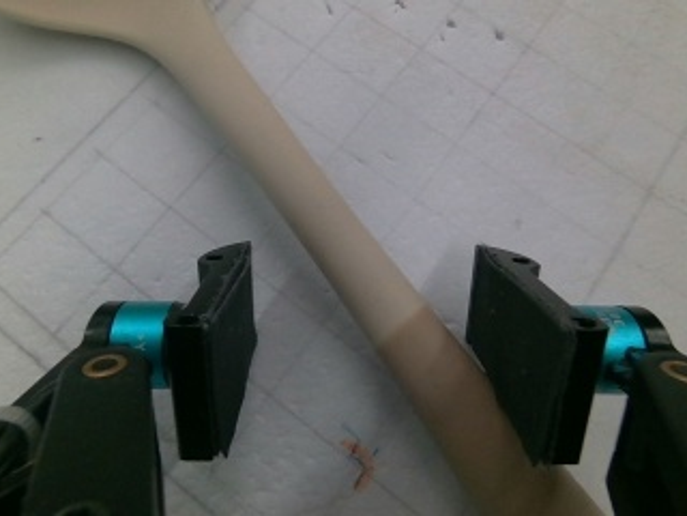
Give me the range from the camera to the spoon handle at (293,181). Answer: Estimated at 112 mm.
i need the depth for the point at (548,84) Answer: About 134 mm from the camera.
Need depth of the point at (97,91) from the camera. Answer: 124 mm or so.
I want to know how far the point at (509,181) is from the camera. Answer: That's 125 mm.
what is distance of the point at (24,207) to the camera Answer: Somewhere near 113 mm.
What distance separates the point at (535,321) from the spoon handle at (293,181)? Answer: About 64 mm apart.
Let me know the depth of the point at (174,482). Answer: I'd estimate 98 mm.
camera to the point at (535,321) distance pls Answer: I'd estimate 74 mm.
